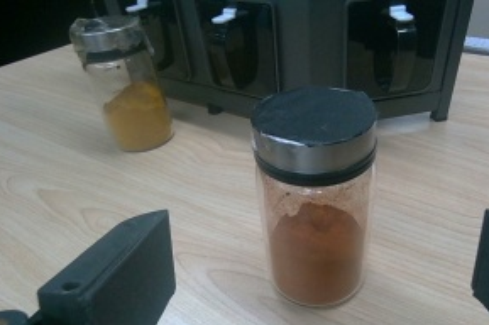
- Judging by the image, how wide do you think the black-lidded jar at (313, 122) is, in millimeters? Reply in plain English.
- The black-lidded jar at (313, 122) measures 57 millimeters across.
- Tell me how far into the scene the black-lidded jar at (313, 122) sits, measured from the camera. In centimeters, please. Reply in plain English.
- The camera is separated from the black-lidded jar at (313, 122) by 16.6 centimeters.
